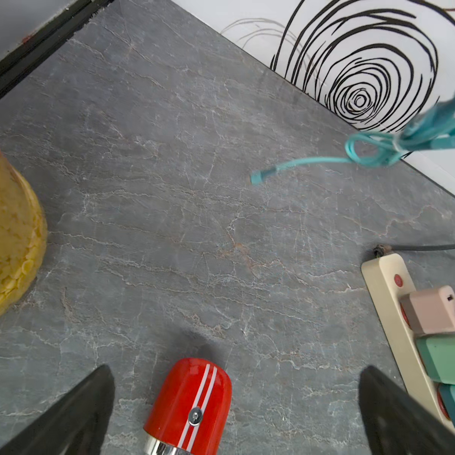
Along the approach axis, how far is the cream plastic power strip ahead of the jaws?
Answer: approximately 19.2 cm
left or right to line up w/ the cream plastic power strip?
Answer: right
